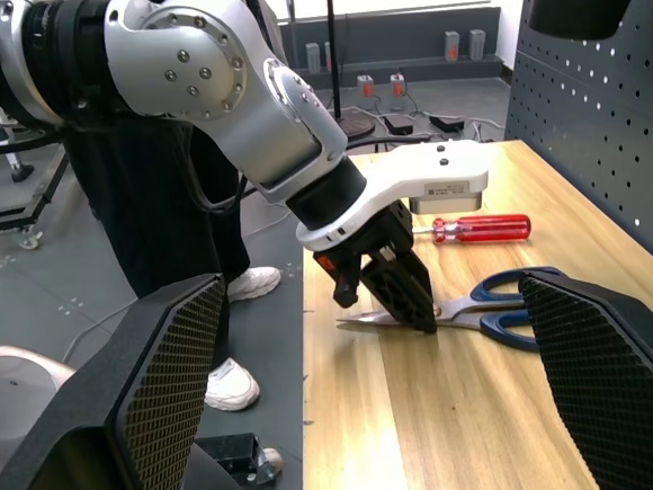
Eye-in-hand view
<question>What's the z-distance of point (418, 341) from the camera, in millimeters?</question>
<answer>304</answer>
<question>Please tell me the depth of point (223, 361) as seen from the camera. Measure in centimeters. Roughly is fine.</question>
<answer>117</answer>
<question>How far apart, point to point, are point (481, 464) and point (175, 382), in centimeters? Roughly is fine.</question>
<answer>21</answer>
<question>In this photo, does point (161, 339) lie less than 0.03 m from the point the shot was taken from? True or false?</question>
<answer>false</answer>
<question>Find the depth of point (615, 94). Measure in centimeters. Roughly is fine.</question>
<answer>37</answer>
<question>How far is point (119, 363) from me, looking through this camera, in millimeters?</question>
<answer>64</answer>
